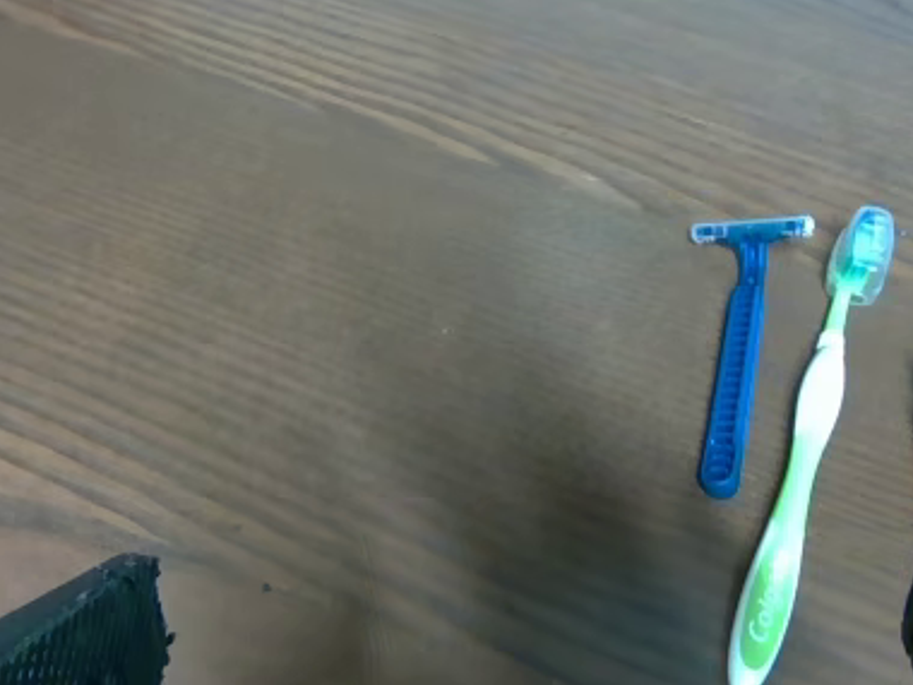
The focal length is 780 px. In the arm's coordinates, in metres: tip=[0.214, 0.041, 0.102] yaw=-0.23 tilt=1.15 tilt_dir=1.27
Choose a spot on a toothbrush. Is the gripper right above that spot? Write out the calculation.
Toothbrush: at (863, 246)
Going straight down, the gripper lands: below the picture
Offset right in the picture ≈ 0.142 m
Offset up in the picture ≈ 0.167 m
Picture right, in the arm's axes = (cos(yaw), sin(yaw)) = (cos(-0.23), sin(-0.23)) = (0.974, -0.228)
Picture up, in the arm's axes = (-sin(yaw), cos(yaw)) = (0.228, 0.974)
Move = offset right × picture right + offset up × picture up = 0.142 × (0.974, -0.228) + 0.167 × (0.228, 0.974) = (0.176, 0.130) m
Goal = tip + move = (0.214, 0.041) + (0.176, 0.130) = (0.390, 0.171) m
Distance to move = √(0.176² + 0.130²) = 0.219 m
Lined up (within 0.02 m)? 0.219 ≥ 0.02, so no
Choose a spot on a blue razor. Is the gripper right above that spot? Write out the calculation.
Blue razor: at (750, 234)
Going straight down, the gripper lands: below the picture
Offset right in the picture ≈ 0.105 m
Offset up in the picture ≈ 0.179 m
Picture right, in the arm's axes = (cos(yaw), sin(yaw)) = (cos(-0.23), sin(-0.23)) = (0.974, -0.228)
Picture up, in the arm's axes = (-sin(yaw), cos(yaw)) = (0.228, 0.974)
Move = offset right × picture right + offset up × picture up = 0.105 × (0.974, -0.228) + 0.179 × (0.228, 0.974) = (0.143, 0.150) m
Goal = tip + move = (0.214, 0.041) + (0.143, 0.150) = (0.357, 0.191) m
Distance to move = √(0.143² + 0.150²) = 0.207 m
Lined up (within 0.02 m)? 0.207 ≥ 0.02, so no
